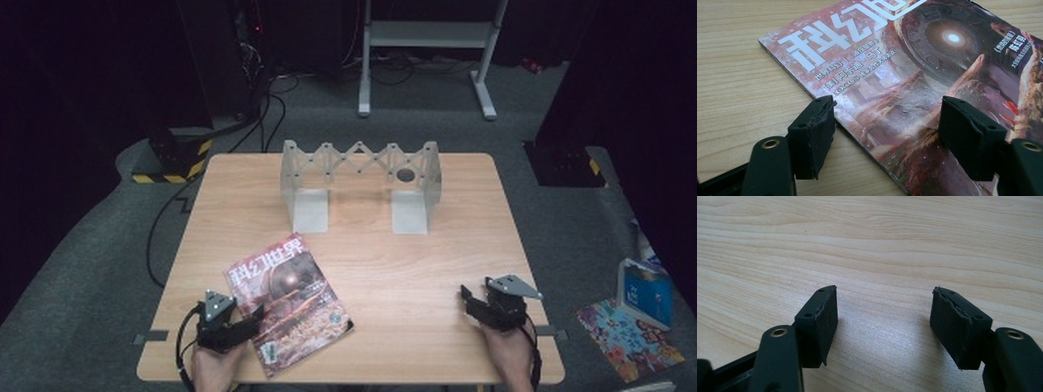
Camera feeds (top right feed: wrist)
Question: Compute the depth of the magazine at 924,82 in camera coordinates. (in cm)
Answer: 12.1 centimeters

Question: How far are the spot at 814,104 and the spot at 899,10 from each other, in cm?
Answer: 13.7 centimeters

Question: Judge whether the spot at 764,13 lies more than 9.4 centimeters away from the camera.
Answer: Yes

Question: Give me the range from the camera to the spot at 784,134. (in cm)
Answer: 10.6 centimeters

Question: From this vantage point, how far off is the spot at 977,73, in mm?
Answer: 133 millimeters

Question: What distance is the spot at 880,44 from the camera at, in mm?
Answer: 141 millimeters

